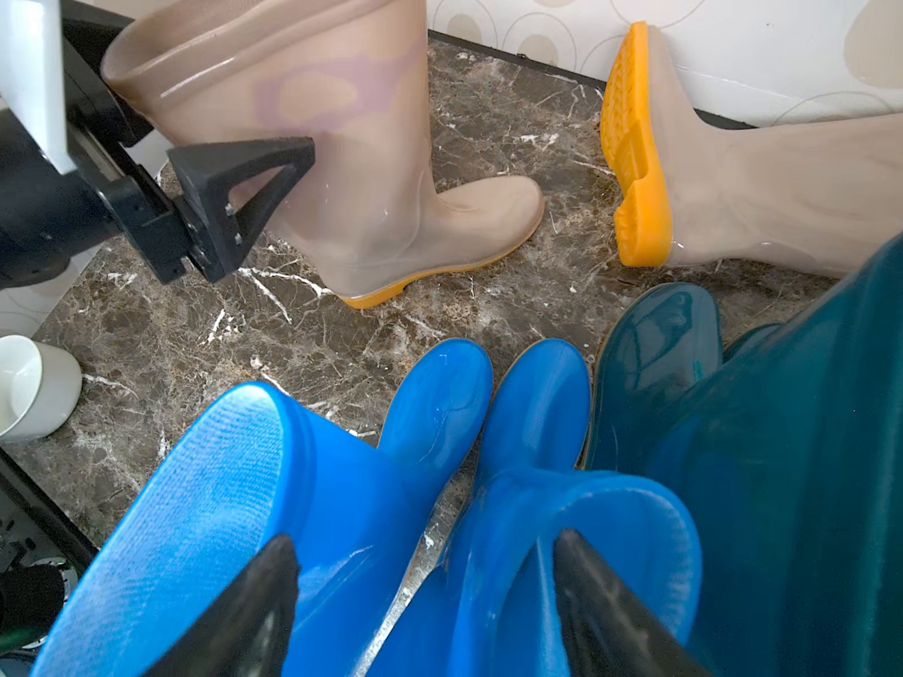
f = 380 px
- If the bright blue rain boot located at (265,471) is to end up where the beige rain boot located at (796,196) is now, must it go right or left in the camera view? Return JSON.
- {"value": "right"}
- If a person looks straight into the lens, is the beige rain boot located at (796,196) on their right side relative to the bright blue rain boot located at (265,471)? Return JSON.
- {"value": "no"}
